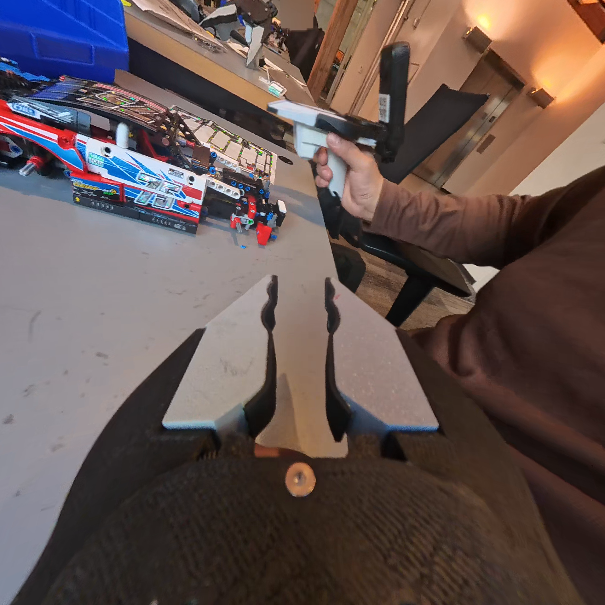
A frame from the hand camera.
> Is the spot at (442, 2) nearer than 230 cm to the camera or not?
no
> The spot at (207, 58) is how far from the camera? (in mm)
472 mm from the camera.
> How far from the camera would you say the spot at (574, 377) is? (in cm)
18.9 cm.
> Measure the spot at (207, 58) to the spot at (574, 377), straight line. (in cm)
Just about 69.5 cm.
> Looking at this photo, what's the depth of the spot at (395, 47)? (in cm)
About 29.9 cm.
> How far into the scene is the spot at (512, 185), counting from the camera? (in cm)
That's 405.3 cm.
